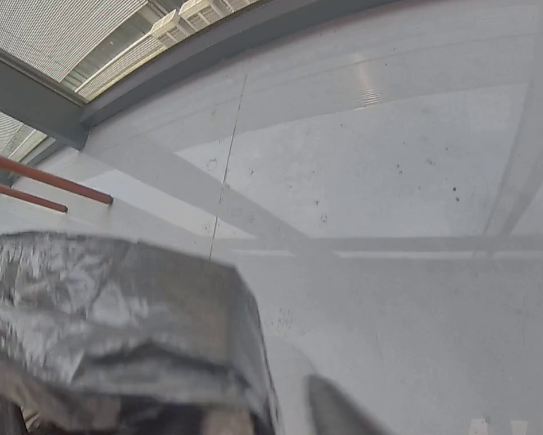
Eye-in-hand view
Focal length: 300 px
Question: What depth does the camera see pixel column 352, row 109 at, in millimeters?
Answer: I'd estimate 431mm.

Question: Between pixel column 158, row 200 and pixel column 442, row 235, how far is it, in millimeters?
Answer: About 535mm.

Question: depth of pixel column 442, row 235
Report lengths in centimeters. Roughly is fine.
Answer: About 31cm from the camera.

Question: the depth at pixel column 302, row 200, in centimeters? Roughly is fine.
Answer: 43cm from the camera.

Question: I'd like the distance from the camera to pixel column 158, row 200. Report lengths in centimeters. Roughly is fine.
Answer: Roughly 62cm from the viewpoint.

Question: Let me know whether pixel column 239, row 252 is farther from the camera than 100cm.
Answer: No.

